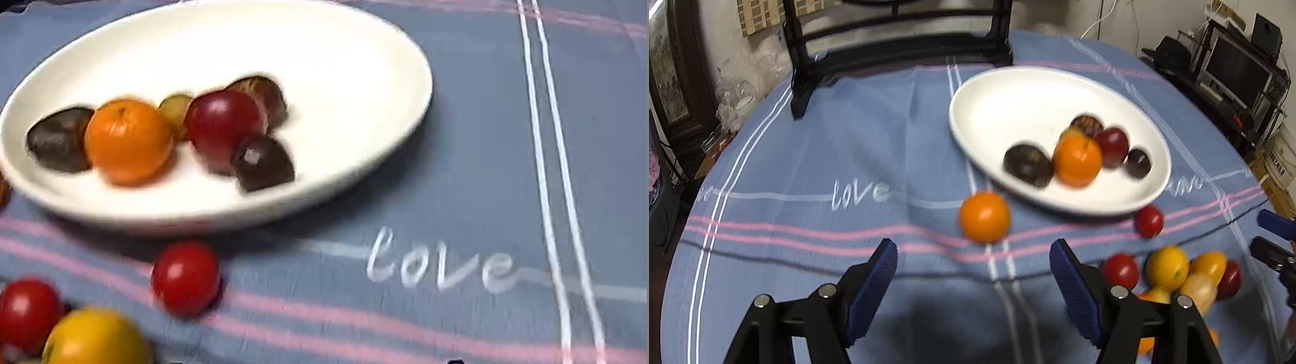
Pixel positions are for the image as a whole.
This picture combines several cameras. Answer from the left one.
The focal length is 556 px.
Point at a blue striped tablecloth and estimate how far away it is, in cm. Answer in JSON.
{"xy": [642, 186], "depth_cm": 25.9}
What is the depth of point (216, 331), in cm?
22.0
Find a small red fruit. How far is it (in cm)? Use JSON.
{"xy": [185, 278], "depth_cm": 21.7}
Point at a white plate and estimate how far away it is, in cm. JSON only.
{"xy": [326, 70], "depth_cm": 35.3}
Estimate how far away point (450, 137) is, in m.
0.300
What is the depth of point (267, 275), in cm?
24.1
